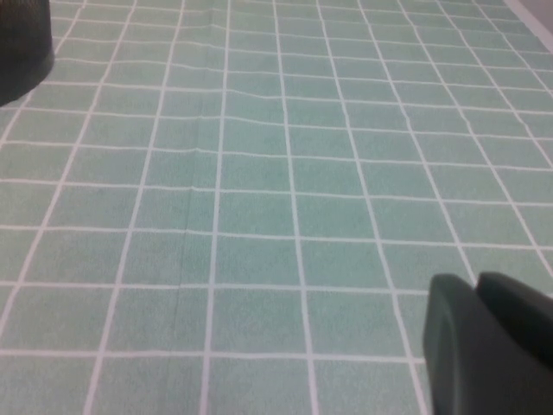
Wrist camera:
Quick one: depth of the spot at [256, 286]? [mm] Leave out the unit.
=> 283
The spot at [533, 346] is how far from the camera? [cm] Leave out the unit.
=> 8.4
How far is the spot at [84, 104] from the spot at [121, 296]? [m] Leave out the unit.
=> 0.192
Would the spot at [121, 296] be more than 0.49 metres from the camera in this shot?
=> nope
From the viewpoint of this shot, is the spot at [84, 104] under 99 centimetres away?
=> yep
